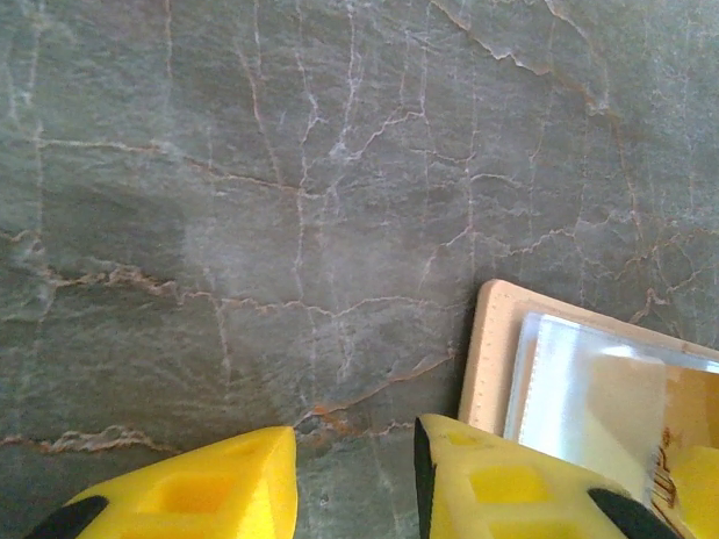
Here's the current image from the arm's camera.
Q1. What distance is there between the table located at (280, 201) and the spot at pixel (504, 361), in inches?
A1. 2.7

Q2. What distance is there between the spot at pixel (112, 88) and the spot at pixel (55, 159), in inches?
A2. 0.6

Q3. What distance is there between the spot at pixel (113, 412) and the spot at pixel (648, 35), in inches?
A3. 7.4

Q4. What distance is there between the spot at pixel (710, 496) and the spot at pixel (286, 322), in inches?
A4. 4.1

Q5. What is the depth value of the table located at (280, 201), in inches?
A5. 3.5

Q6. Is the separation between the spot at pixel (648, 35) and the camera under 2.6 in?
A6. No.

